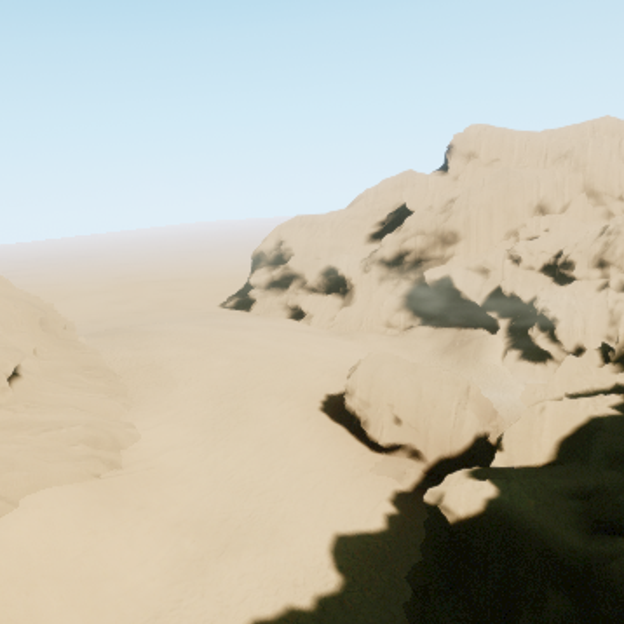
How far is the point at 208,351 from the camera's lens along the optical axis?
153ft

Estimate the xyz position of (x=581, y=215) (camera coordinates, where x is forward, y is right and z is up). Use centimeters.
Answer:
(7228, 3222, 1176)

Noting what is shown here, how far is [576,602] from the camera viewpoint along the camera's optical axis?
9.40 meters

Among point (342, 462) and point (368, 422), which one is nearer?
point (342, 462)

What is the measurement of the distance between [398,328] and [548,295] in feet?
66.0

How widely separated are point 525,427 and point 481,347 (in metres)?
44.3

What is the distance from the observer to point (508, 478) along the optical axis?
463 inches

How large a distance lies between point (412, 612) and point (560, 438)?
488 cm

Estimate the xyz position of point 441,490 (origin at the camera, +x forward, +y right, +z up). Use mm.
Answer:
(11462, 2486, -3534)

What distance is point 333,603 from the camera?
22.9 metres

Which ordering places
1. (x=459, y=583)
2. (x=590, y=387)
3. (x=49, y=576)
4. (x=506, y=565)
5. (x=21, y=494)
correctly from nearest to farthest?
1. (x=506, y=565)
2. (x=459, y=583)
3. (x=49, y=576)
4. (x=21, y=494)
5. (x=590, y=387)

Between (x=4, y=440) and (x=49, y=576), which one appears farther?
(x=4, y=440)

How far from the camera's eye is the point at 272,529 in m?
26.3

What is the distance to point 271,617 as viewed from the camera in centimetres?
2176

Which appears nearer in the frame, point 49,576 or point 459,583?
point 459,583

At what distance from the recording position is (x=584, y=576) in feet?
31.3

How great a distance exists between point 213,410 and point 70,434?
11.3m

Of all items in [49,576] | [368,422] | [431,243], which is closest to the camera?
[49,576]

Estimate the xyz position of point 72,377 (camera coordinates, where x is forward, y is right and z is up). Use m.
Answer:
(32.65, -14.74, -4.04)

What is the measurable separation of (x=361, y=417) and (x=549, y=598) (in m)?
26.8

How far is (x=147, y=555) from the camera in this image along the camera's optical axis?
2300 centimetres

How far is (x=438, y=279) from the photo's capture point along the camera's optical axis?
226 feet

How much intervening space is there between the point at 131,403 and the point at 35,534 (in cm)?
1455
